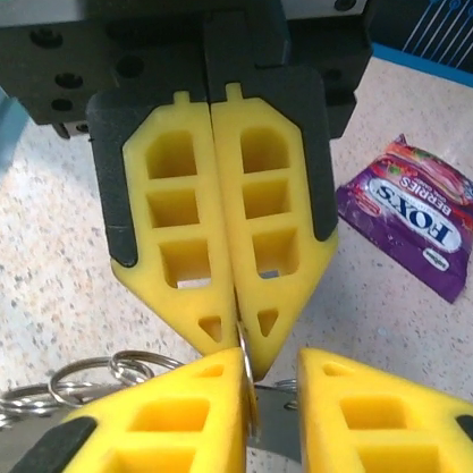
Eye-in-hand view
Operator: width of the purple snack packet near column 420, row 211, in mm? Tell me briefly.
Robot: The purple snack packet near column 420, row 211 is approximately 120mm in width.
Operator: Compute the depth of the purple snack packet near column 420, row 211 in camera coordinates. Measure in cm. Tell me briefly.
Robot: The camera sees the purple snack packet near column 420, row 211 at a depth of 40.2cm.
